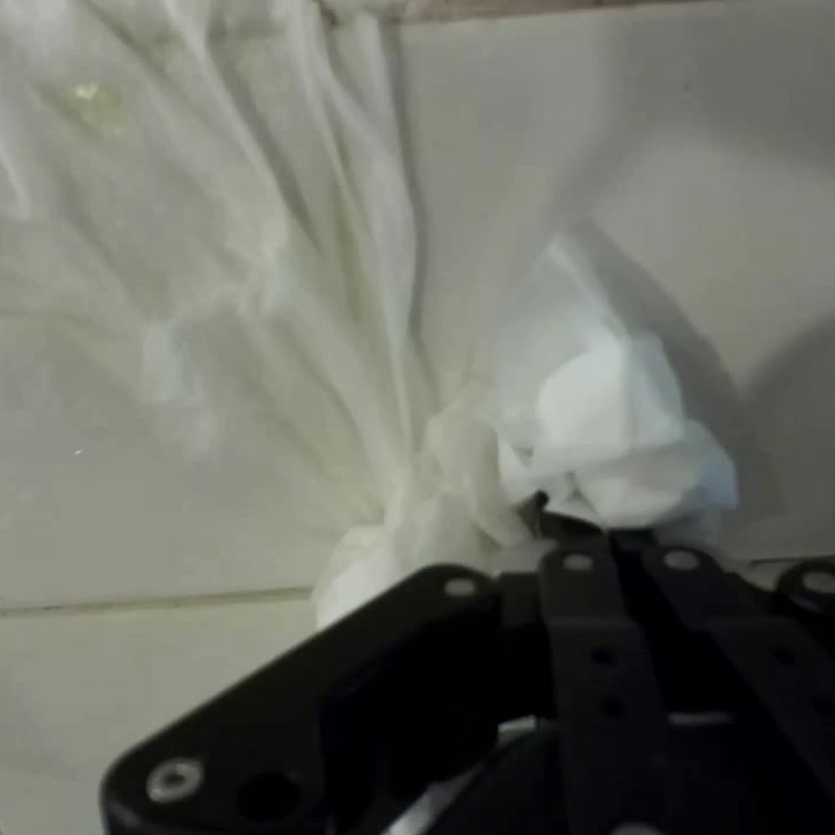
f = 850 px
The real width of the white tissue located at (x=605, y=448) is roughly 0.034m.
